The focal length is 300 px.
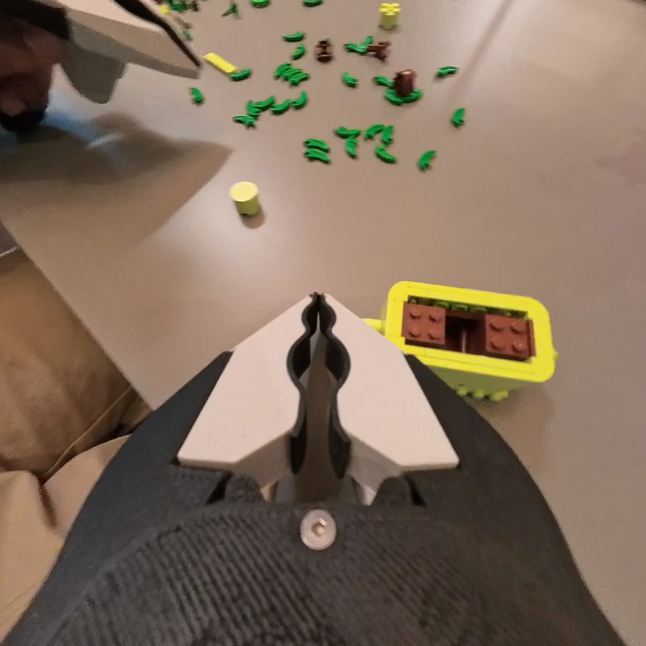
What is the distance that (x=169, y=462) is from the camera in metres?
0.06

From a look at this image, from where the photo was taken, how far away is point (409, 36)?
0.26 metres

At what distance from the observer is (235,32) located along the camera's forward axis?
265mm

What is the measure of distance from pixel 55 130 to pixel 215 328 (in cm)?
21.3

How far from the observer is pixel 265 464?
67 mm

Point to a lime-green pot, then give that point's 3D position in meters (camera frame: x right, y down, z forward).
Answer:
[465, 367], at (0.056, 0.018, 0.118)

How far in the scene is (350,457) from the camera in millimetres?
72

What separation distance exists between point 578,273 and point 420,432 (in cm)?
17.1

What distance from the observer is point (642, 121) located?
21.8cm

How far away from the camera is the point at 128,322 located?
0.545 ft

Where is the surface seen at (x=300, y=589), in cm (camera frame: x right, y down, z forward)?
(-0.3, 3.9, 4.3)

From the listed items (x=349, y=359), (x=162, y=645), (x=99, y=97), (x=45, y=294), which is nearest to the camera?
(x=162, y=645)

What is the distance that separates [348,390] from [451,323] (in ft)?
0.26

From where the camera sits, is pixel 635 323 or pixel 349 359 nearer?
pixel 349 359

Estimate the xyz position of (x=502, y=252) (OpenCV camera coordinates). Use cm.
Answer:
(10.8, -4.2, 18.0)

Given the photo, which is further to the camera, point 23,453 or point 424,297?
point 23,453

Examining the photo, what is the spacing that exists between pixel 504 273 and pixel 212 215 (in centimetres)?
18.2

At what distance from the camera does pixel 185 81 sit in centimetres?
24.2
